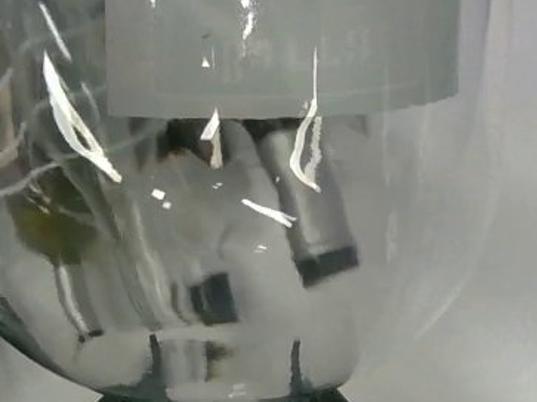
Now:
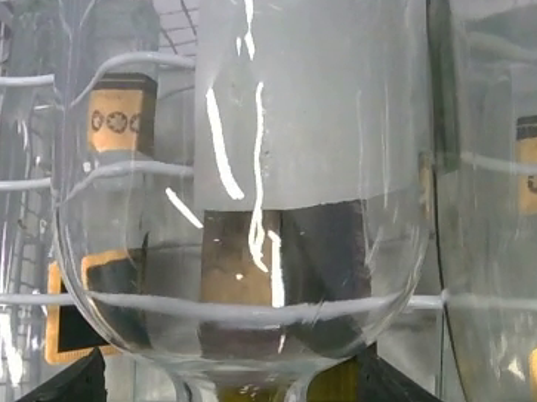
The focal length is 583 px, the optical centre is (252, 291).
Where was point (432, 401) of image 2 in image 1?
on the gripper
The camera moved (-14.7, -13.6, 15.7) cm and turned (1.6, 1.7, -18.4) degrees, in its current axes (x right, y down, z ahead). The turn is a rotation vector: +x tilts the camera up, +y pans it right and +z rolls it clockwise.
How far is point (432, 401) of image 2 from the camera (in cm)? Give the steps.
In image 1: it moves with the camera, so can't triangulate
Estimated depth ≈ 11.0 cm
